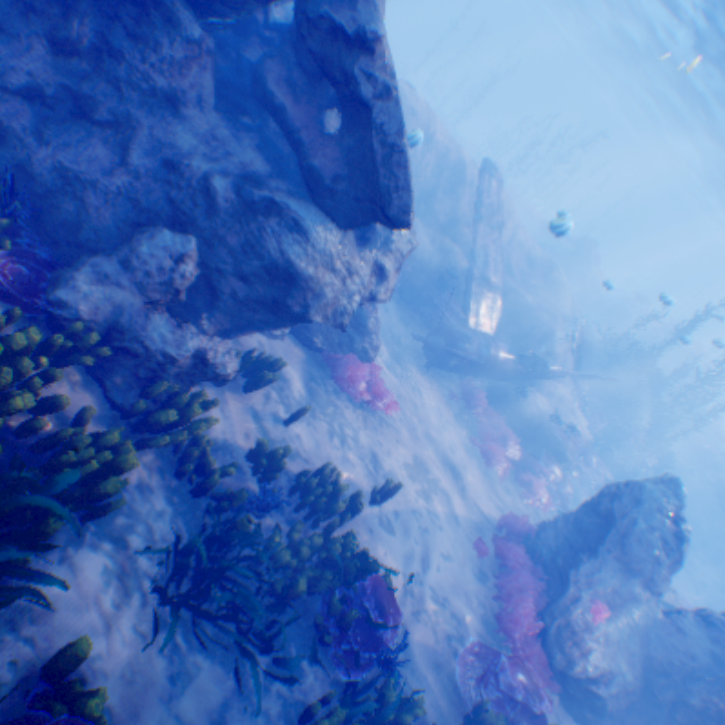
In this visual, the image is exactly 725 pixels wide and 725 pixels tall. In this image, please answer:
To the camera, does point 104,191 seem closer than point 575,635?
Yes

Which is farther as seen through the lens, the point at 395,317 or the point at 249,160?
the point at 395,317

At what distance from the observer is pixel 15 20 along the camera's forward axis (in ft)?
23.2

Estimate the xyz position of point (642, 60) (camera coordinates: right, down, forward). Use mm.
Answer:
(18369, -19654, 37672)

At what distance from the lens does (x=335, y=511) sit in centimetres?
897

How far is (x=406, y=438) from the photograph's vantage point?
13005 mm

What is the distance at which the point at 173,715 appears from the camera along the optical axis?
18.8ft

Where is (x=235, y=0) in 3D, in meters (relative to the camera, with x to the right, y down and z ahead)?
(-1.58, -4.54, 7.53)

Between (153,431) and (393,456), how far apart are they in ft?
18.3

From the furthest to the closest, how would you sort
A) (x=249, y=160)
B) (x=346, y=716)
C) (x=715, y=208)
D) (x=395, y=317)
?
(x=715, y=208) > (x=395, y=317) > (x=249, y=160) > (x=346, y=716)

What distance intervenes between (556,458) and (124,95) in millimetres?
16559

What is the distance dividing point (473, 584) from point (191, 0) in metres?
10.4

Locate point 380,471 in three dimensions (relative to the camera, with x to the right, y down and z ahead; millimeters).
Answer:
(377, 2132, 11218)

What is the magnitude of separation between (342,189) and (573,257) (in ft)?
108

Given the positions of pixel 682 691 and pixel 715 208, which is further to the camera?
pixel 715 208

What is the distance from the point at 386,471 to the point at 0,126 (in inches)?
316

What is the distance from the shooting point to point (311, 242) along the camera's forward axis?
26.3 feet

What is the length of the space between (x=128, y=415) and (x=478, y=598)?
24.1 ft

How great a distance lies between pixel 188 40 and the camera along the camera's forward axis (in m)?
7.48

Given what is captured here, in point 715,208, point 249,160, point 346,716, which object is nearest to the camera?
point 346,716

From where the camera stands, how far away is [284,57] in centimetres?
838

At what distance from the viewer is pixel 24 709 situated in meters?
4.53

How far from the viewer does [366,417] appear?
1216 centimetres
